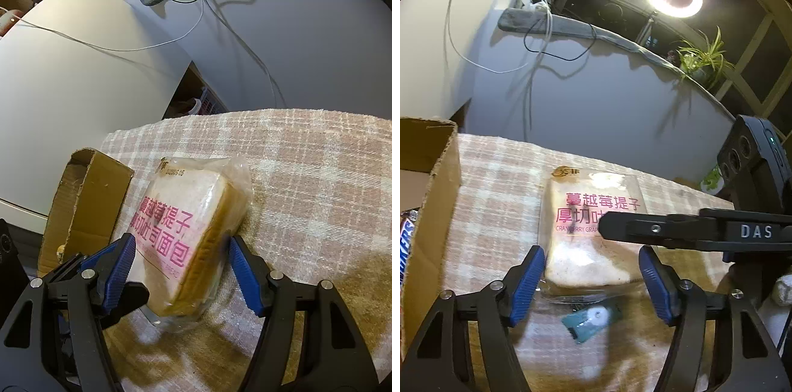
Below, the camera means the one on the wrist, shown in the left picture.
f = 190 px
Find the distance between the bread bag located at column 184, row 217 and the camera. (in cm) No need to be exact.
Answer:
The bread bag located at column 184, row 217 sits 11 cm from the camera.
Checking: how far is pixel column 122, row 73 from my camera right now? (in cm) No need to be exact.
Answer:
The camera sees pixel column 122, row 73 at a depth of 37 cm.
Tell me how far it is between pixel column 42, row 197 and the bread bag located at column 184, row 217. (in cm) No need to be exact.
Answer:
The actual distance between pixel column 42, row 197 and the bread bag located at column 184, row 217 is close to 37 cm.
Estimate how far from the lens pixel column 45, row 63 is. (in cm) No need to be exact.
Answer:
Pixel column 45, row 63 appears at a camera distance of 22 cm.
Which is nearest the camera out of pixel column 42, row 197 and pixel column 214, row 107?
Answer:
From the camera's viewpoint, the closer of pixel column 42, row 197 and pixel column 214, row 107 is pixel column 42, row 197.
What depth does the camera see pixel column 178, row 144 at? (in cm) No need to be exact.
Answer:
Pixel column 178, row 144 appears at a camera distance of 20 cm.
